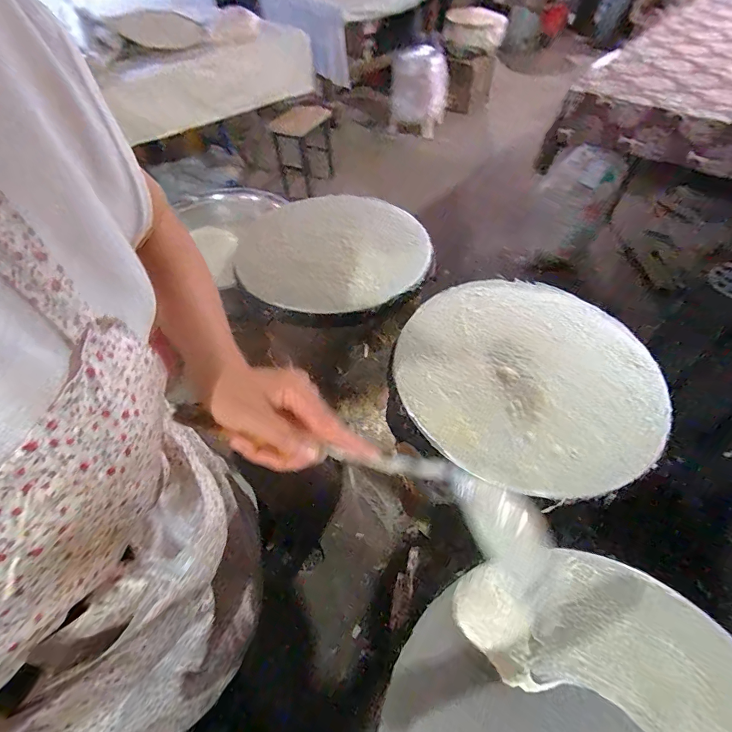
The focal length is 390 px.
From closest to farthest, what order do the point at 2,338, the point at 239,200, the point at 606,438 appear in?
the point at 2,338 → the point at 606,438 → the point at 239,200

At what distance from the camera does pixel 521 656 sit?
1.209 feet

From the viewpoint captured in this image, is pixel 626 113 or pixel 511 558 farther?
pixel 626 113

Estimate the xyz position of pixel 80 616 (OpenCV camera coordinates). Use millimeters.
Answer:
(-238, 209, 327)

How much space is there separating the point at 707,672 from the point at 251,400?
49.1 centimetres

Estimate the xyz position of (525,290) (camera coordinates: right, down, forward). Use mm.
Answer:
(282, -133, 691)

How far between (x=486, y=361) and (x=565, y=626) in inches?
13.06

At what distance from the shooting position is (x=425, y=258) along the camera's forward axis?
76.8 centimetres

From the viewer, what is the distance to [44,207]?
0.664 feet

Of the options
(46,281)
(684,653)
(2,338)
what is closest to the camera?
(2,338)

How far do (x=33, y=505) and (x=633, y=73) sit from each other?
6.902 feet

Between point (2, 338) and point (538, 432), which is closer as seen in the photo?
point (2, 338)

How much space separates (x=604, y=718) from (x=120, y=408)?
471mm

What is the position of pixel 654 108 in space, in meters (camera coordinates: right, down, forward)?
(0.929, -0.829, 1.264)

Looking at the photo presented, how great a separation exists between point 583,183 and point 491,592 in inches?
80.47

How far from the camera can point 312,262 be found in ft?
2.485

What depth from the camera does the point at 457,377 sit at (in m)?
0.574

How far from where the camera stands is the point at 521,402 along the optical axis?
0.540m

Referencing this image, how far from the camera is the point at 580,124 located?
1429mm

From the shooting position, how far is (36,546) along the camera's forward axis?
196 millimetres

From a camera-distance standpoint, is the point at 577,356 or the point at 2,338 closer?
the point at 2,338

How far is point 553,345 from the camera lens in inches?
23.88

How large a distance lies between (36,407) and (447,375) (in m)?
0.476
